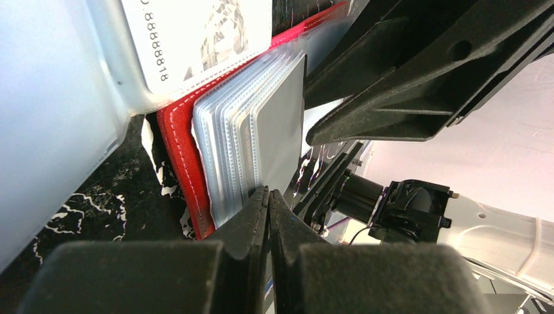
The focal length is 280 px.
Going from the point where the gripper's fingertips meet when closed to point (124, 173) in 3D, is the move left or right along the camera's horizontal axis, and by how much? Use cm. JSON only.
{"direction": "left", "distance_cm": 4.6}

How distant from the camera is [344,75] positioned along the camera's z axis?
163mm

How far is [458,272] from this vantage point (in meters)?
0.032

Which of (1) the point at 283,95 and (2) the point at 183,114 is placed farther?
(1) the point at 283,95

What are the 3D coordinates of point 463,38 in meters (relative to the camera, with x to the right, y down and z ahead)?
(0.082, -0.052, 0.119)

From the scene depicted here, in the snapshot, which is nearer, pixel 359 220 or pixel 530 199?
pixel 359 220

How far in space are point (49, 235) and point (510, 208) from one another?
0.747m

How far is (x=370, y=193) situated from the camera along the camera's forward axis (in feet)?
1.288

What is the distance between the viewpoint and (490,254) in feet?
1.038

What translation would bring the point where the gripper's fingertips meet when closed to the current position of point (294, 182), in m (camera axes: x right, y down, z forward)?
(0.023, 0.003, 0.105)

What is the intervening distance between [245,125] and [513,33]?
113mm

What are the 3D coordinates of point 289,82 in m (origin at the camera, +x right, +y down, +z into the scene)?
(0.009, -0.037, 0.135)

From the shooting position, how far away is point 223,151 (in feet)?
0.359

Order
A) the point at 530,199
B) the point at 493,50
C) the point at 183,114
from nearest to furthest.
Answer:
the point at 183,114
the point at 493,50
the point at 530,199

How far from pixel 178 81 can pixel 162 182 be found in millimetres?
44

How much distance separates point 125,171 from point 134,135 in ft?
0.040

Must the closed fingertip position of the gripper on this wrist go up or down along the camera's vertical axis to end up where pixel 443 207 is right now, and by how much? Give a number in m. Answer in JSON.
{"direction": "down", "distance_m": 0.041}

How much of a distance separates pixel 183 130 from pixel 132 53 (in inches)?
1.41

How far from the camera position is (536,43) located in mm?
129

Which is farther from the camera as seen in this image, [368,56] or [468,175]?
[468,175]

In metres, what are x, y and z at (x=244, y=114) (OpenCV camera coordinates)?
(-0.010, -0.017, 0.107)

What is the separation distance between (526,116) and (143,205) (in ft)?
2.064

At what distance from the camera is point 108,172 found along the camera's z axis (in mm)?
87

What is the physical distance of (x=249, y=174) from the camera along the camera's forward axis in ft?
0.419

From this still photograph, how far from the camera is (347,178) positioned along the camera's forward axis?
41.0cm

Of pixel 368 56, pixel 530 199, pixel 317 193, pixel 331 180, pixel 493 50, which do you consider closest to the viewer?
pixel 493 50

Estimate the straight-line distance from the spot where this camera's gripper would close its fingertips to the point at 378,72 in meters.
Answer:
0.102
